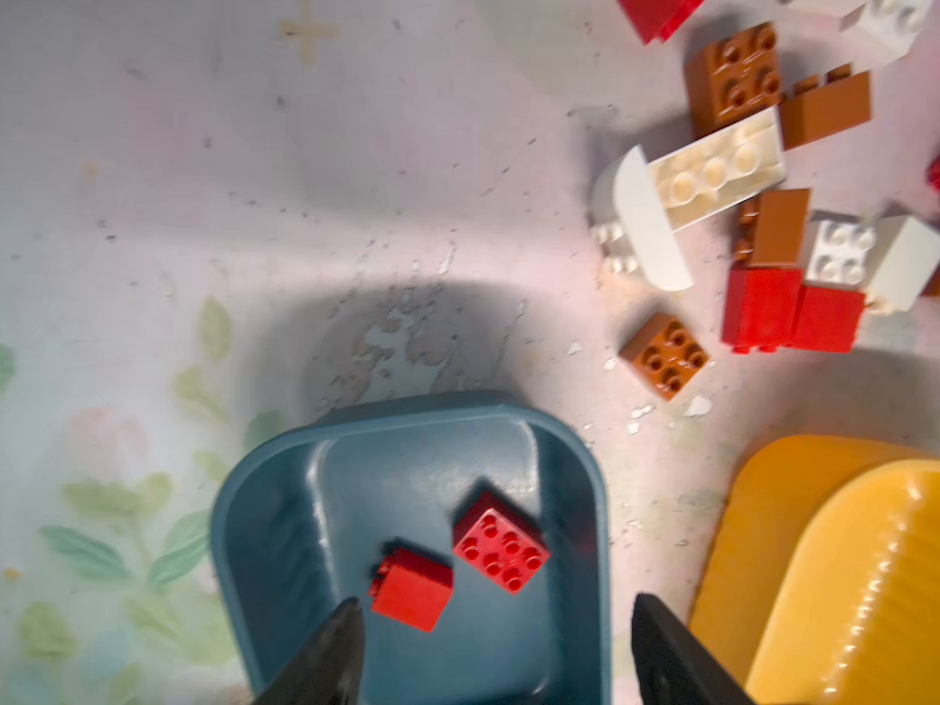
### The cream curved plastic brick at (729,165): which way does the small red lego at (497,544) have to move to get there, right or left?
Right.

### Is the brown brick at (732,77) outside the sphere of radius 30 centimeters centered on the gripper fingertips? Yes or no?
No.

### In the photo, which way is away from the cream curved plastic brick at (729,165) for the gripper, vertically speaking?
Down.

